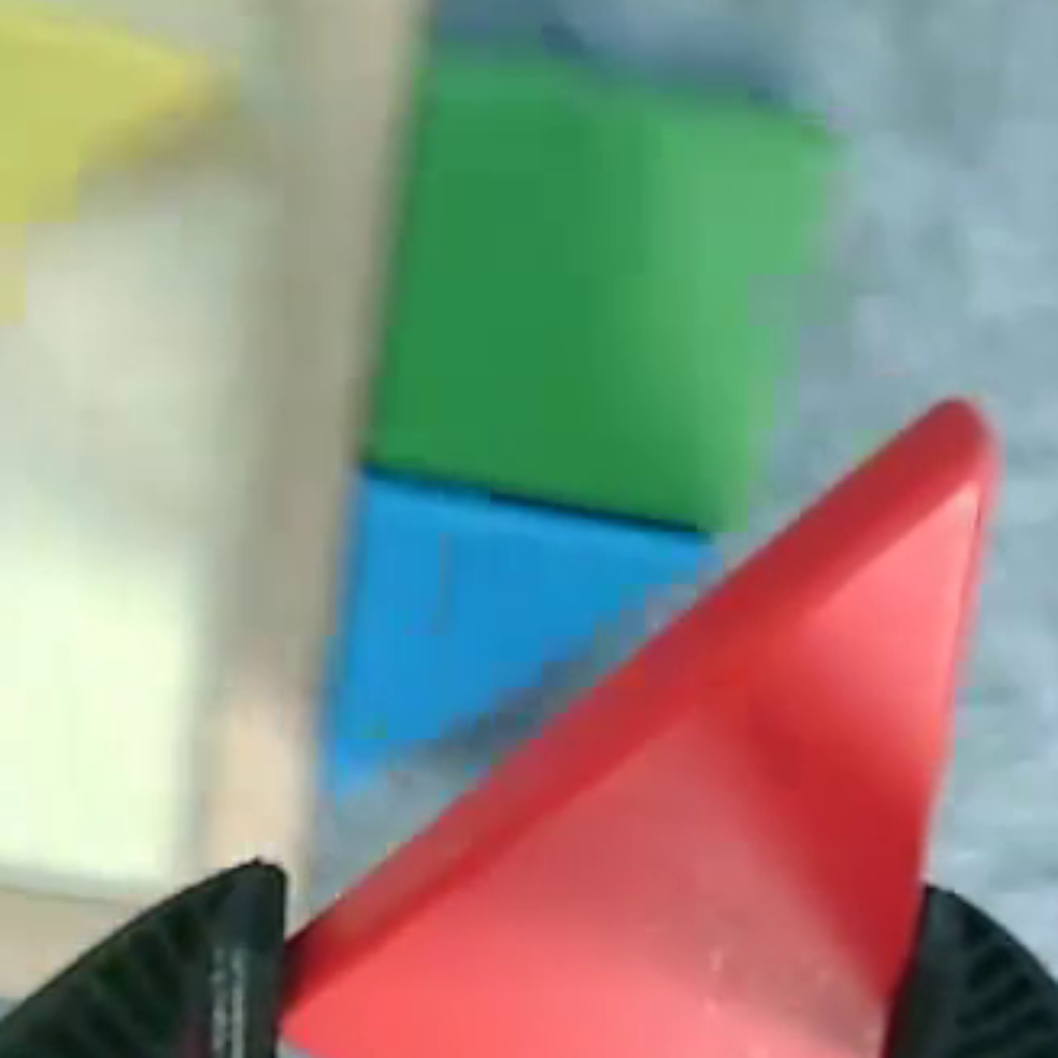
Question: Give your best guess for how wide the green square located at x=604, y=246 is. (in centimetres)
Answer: 4

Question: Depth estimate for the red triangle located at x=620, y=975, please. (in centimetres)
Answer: 11

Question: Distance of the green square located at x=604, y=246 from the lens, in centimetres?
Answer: 12

